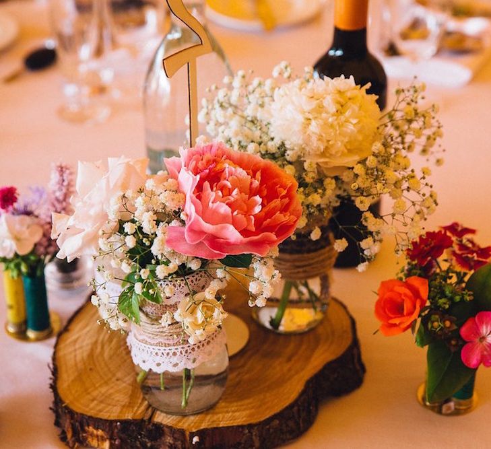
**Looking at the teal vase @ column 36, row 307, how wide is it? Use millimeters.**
Best guess: 20 millimetres.

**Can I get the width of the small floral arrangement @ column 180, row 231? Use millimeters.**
That'd be about 188 millimetres.

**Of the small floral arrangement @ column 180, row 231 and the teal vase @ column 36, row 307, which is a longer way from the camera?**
That's the teal vase.

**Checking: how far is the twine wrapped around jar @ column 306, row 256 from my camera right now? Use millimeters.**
Looks like 1078 millimetres.

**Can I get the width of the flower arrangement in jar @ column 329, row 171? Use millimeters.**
Close to 214 millimetres.

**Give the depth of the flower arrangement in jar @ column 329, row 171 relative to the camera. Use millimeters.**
1010 millimetres, roughly.

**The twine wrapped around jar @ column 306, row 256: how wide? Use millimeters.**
My estimate is 55 millimetres.

